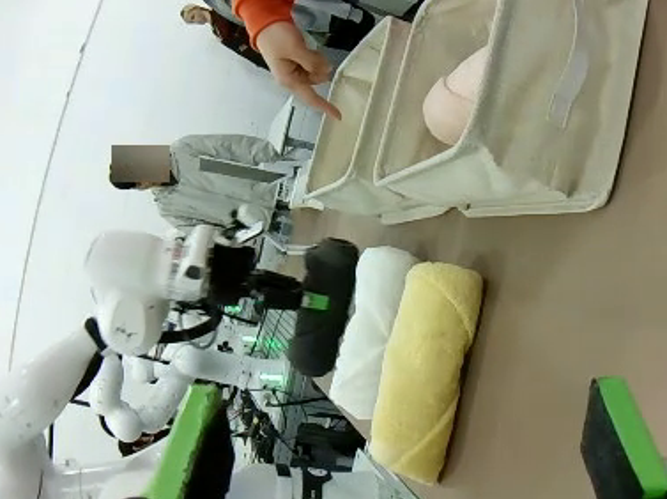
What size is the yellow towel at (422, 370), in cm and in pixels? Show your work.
Actual size ≈ 21.1 cm
Edge pixels: (399, 472), (448, 264)
Apparent size = √((448 − 399)² + (472 − 264)²) = 214 px
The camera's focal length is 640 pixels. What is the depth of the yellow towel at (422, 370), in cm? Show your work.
Depth = focal length × actual size ÷ apparent size = 640 × 21.1 ÷ 214 = 63.1 cm
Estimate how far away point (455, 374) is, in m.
0.621
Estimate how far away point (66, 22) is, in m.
4.282
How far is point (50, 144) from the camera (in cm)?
421.4
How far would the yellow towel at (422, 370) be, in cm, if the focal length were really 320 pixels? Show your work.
Depth = focal length × actual size ÷ apparent size = 320 × 21.1 ÷ 214 = 31.6 cm
